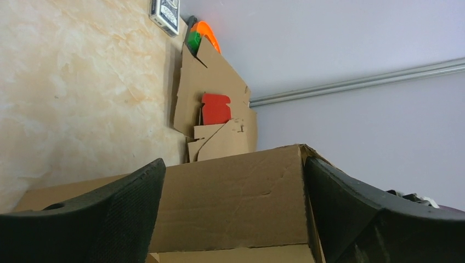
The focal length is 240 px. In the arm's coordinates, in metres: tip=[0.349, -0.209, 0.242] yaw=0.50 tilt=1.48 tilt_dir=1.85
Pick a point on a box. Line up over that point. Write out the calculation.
Box: pixel (234, 202)
Going straight down, the gripper lands at: (50, 186)
Gap right in the image ≈ -0.018 m (measured parallel to the ground, though from here the point appears right of the landing spot)
Gap up in the image ≈ -0.028 m
Image right, in the arm's axes = (cos(yaw), sin(yaw)) = (cos(0.50), sin(0.50)) = (0.878, 0.479)
Image up, in the arm's axes = (-sin(yaw), cos(yaw)) = (-0.479, 0.878)
Move = gap right × image right + gap up × image up = -0.018 × (0.878, 0.479) + (-0.028) × (-0.479, 0.878) = (-0.002, -0.033) m
New position = tip + move = (0.349, -0.209) + (-0.002, -0.033) = (0.347, -0.242) m
Distance to move = √((-0.002)² + (-0.033)²) = 0.033 m
Lined up before the move (within 0.02 m)? 0.033 ≥ 0.02, so no
